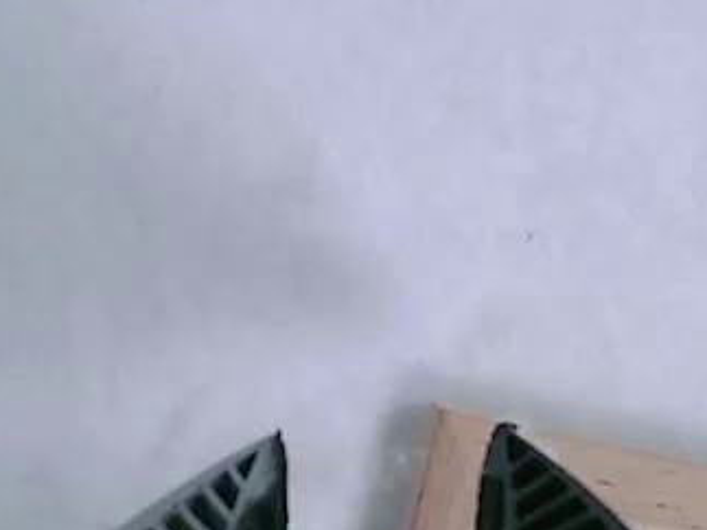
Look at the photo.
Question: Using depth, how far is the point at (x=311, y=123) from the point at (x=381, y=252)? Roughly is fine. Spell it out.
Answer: two centimetres

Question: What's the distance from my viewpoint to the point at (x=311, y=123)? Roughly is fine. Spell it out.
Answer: fifteen centimetres

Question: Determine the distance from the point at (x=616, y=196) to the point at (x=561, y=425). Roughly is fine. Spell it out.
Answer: four centimetres

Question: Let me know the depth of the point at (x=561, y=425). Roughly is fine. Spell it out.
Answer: sixteen centimetres

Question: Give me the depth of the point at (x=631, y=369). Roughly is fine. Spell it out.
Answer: sixteen centimetres

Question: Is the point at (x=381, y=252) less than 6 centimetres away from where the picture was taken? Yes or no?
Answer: no

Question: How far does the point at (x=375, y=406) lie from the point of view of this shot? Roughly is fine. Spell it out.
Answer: sixteen centimetres

